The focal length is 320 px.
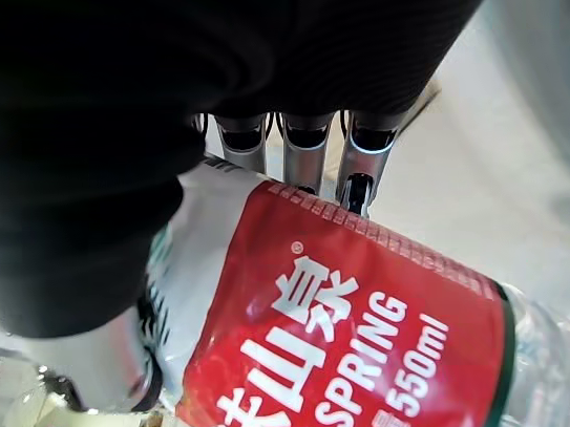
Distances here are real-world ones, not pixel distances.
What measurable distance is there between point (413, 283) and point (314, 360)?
0.112 feet

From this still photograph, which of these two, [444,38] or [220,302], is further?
[220,302]

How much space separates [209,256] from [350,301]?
3.9 centimetres

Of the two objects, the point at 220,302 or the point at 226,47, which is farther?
the point at 220,302

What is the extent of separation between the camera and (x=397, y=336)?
0.078 m

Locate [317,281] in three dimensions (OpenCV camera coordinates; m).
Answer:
(0.009, 0.018, 0.083)

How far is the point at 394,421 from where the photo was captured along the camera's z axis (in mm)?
71

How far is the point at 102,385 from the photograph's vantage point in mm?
72

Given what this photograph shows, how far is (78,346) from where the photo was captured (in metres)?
0.064

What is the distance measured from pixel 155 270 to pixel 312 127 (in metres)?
0.066

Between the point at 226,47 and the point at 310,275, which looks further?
the point at 310,275

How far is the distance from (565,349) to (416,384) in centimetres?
4.2

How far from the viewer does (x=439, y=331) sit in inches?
3.12

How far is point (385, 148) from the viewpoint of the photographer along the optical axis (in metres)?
0.117

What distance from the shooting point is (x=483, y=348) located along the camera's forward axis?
0.255 feet

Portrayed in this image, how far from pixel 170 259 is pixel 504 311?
0.300 feet

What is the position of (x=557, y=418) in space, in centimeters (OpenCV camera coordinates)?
(6.5, 4.9, 7.3)

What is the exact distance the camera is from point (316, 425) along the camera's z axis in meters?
0.072

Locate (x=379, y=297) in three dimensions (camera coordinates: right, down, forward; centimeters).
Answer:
(2.5, 2.2, 8.2)

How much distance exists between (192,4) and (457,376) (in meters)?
0.090

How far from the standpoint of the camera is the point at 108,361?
0.070m
